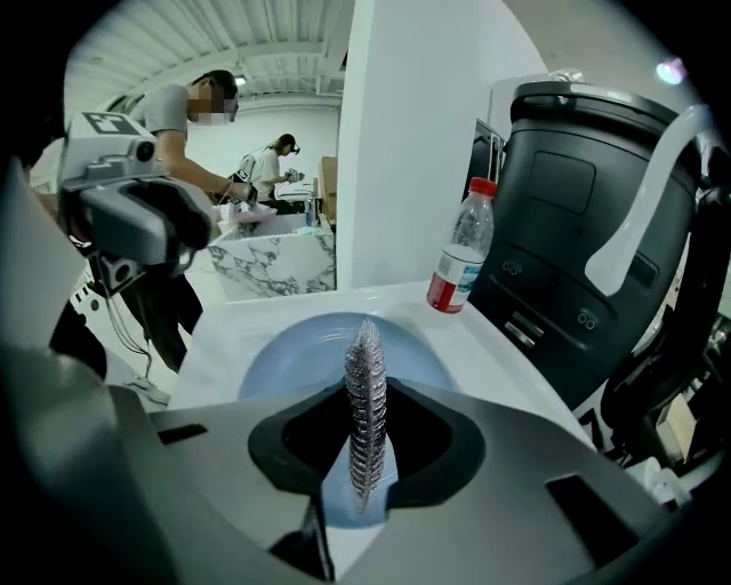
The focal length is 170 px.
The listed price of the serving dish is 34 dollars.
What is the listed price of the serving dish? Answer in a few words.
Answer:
34 dollars
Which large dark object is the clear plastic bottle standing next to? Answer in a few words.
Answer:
The black bin-like container
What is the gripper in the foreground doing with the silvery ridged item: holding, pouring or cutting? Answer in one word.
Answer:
Holding
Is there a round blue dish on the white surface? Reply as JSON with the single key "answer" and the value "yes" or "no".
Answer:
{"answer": "yes"}
Camera distance of the plate @ <292, 347> (inches)?
Answer:
8.3 in
